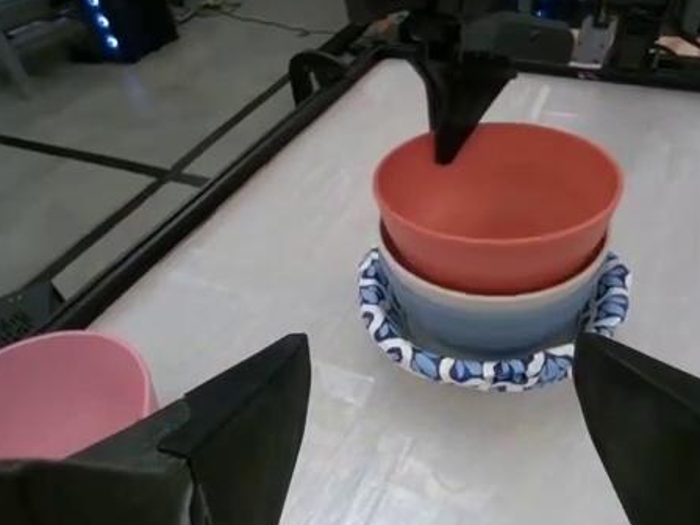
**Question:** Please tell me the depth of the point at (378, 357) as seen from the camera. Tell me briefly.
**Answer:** Depth: 15.3 inches.

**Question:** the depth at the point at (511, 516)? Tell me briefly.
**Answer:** The point at (511, 516) sits about 11.4 inches away.

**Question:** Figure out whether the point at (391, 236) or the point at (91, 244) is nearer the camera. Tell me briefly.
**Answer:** The point at (391, 236) sits closer.

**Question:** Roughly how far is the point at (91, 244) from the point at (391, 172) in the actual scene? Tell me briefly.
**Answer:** Close to 82.2 inches.

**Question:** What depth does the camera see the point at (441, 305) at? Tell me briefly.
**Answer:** About 11.2 inches from the camera.

